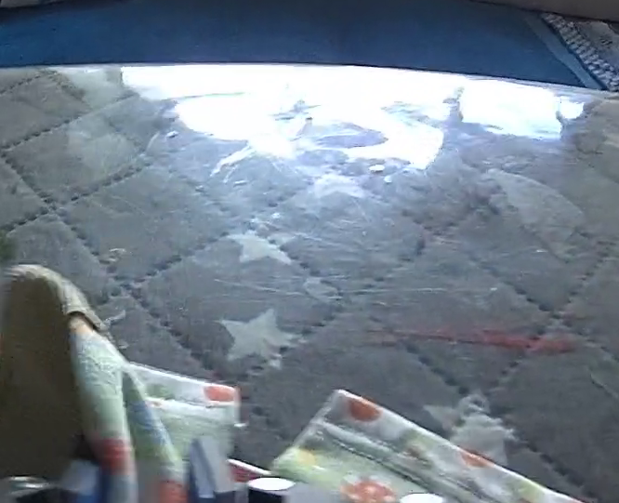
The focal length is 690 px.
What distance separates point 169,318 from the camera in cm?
22.0

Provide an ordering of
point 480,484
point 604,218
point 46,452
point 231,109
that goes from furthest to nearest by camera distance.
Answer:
point 231,109 > point 604,218 > point 480,484 > point 46,452

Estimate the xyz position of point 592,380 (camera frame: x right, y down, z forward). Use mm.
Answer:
(96, 40, 214)

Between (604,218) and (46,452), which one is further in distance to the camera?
(604,218)

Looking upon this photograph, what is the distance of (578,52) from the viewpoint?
49.34 inches

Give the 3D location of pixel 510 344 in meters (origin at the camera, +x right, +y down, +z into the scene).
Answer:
(0.068, 0.030, 0.224)

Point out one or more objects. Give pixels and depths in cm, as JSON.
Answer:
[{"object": "blue sofa", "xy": [192, 33], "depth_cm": 116.6}, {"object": "olive cuff", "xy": [39, 376], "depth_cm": 14.6}]

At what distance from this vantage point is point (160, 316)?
0.720 ft

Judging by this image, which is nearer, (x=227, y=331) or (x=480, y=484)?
(x=480, y=484)

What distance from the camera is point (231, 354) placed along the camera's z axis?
210 mm

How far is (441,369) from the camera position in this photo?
0.699ft

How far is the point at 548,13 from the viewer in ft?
4.643

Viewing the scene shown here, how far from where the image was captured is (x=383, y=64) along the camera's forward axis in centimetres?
112.8

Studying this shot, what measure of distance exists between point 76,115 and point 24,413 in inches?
7.92

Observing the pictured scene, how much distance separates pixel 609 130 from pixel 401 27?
0.989 metres

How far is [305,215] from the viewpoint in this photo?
0.265m

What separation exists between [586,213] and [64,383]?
0.229 m

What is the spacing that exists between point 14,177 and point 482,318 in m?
0.195
